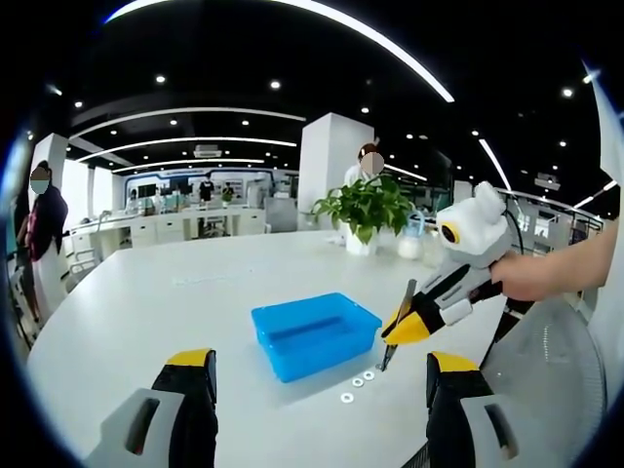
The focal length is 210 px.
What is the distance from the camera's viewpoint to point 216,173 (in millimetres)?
4226

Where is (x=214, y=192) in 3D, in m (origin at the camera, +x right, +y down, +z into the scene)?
(-2.589, -1.453, 4.272)

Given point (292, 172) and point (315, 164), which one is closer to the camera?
point (315, 164)

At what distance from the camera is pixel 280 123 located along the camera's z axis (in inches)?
136.71

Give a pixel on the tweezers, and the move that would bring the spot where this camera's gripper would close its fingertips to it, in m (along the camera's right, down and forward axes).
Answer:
(389, 354), offset (0.076, 0.061, 0.098)

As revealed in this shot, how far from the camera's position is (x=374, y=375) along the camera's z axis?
9.64 inches

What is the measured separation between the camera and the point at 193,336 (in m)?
0.283

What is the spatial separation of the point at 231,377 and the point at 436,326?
0.850 feet

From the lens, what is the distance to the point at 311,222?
2890 mm

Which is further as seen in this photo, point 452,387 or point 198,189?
point 198,189

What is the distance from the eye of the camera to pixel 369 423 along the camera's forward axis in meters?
0.168

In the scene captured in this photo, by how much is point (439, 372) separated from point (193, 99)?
3819 millimetres

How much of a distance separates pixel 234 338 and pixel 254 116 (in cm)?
408.3

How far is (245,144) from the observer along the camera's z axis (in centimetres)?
424.8

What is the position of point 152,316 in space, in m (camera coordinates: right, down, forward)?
(-0.352, 0.131, 0.303)

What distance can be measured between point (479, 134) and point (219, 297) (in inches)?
161.86

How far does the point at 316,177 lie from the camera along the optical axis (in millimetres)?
3111

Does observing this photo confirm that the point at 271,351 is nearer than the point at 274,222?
Yes
